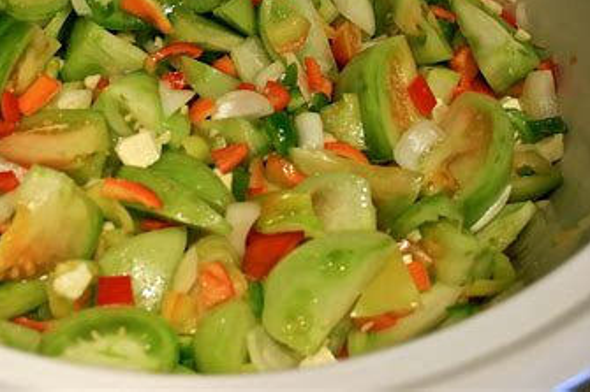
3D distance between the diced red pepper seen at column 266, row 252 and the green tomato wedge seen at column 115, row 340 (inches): 3.1
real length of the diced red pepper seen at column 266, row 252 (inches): 0.9
